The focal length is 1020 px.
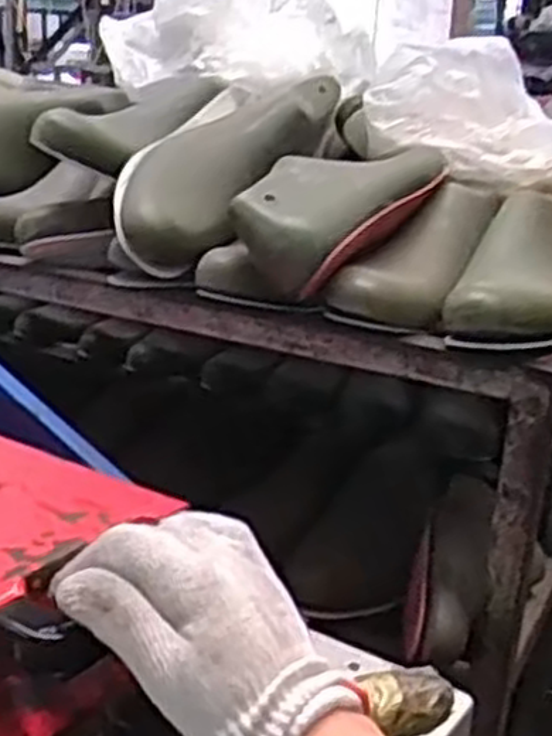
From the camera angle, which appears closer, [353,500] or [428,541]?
[428,541]

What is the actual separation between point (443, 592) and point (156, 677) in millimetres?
343

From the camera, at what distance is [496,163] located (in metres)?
0.881

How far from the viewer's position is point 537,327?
0.697 meters

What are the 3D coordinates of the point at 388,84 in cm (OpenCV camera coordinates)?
(9.8, -24.7, 88.4)

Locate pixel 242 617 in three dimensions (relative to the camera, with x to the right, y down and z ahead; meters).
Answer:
(-0.015, 0.113, 0.467)

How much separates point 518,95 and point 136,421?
1.736 feet

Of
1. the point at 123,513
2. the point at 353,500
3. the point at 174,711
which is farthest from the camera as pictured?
the point at 353,500

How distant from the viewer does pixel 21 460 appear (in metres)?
0.627

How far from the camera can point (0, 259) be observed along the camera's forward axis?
0.858m

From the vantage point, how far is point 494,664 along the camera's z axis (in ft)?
2.448

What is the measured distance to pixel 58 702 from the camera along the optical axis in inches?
20.38

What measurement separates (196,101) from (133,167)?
0.535 feet

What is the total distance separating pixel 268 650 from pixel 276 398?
26.37 inches

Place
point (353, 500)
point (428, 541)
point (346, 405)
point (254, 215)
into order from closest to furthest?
point (254, 215), point (428, 541), point (353, 500), point (346, 405)

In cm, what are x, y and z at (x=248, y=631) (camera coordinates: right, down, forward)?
(-1.2, 11.8, 46.2)

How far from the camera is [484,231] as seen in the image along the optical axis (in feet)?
2.600

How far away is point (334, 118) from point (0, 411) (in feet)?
1.440

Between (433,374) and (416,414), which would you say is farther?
(416,414)

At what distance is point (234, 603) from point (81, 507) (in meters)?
0.137

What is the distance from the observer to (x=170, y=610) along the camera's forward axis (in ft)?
1.522

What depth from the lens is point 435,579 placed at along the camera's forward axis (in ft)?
2.459

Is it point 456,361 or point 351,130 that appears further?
point 351,130
